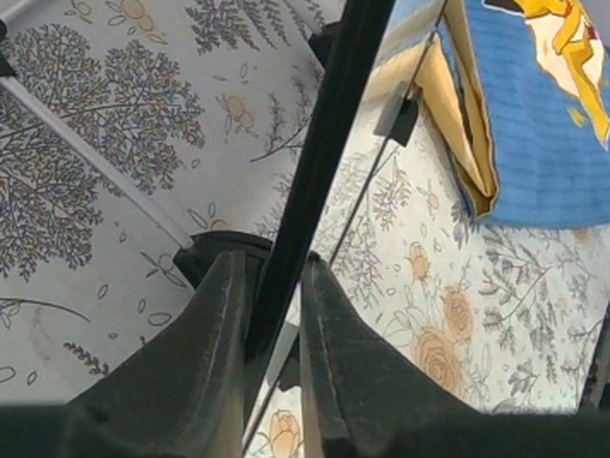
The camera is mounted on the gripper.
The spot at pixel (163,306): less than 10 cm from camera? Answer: no
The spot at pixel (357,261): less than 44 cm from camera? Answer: yes
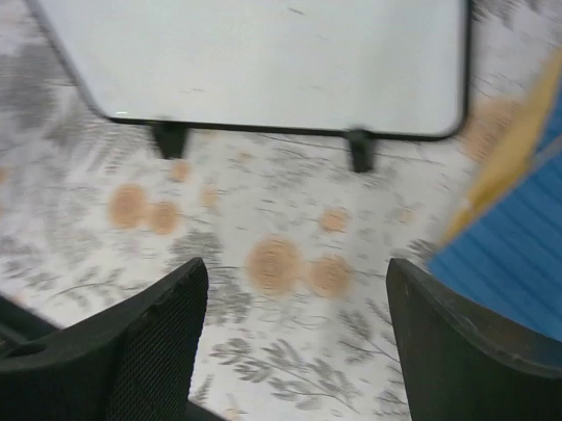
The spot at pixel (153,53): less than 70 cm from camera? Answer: yes
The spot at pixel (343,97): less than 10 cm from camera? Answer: no
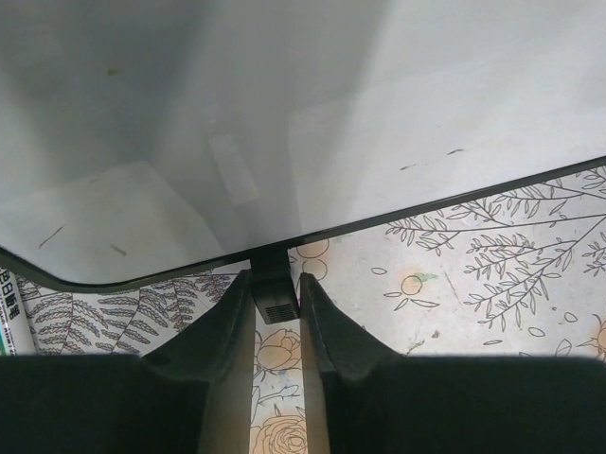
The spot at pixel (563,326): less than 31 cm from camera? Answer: yes
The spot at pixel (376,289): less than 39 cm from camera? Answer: yes
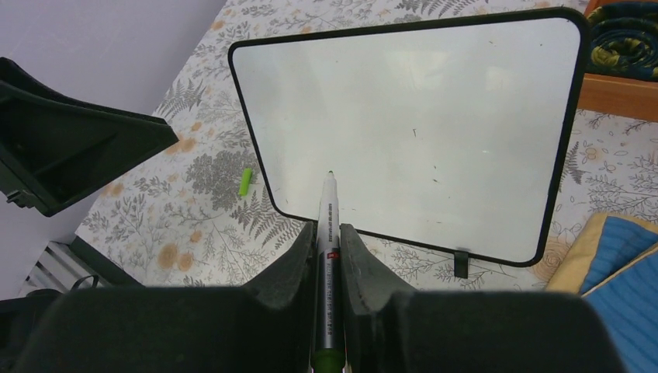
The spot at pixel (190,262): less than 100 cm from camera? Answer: yes
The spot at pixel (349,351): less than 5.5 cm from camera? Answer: no
